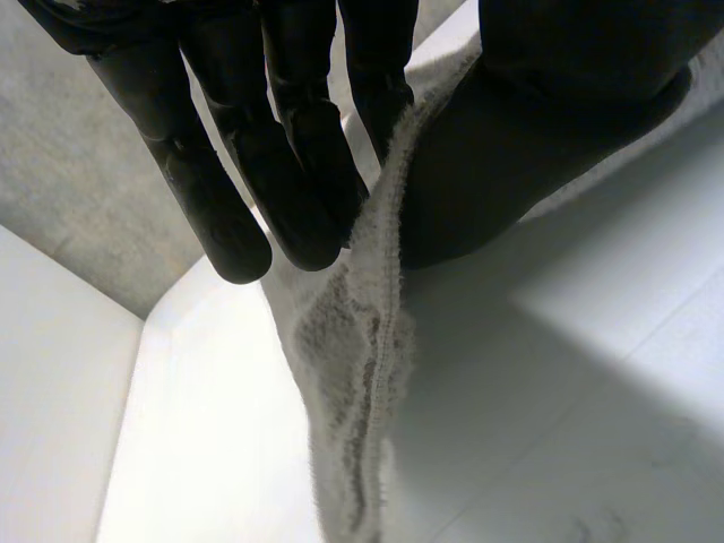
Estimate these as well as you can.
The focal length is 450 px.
Q1. How much distance lies between the point at x=456, y=363 and the point at x=231, y=373, point to point? (in mm)
A1. ~211 mm.

Q2. Am I right that the point at x=83, y=371 is closer to the camera than the point at x=172, y=247, or not? Yes or no?
A2. Yes.

Q3. How far into the scene is the point at x=562, y=241, counting from the camera? (in mm)
A3. ~199 mm.

Q4. From the camera, how far is the point at x=456, y=363? (in mm)
A4. ~192 mm.

Q5. distance from camera to the point at x=231, y=373? (in mm)
A5. ~343 mm.

Q6. i need the depth for the point at x=446, y=290
(in mm)
A6. ~227 mm.

Q7. Estimate the distance between the camera and the point at x=43, y=170. (in mm)
A7. ~537 mm.

Q8. dist the point at x=43, y=170 to the point at x=446, y=290? (in mm)
A8. ~550 mm.

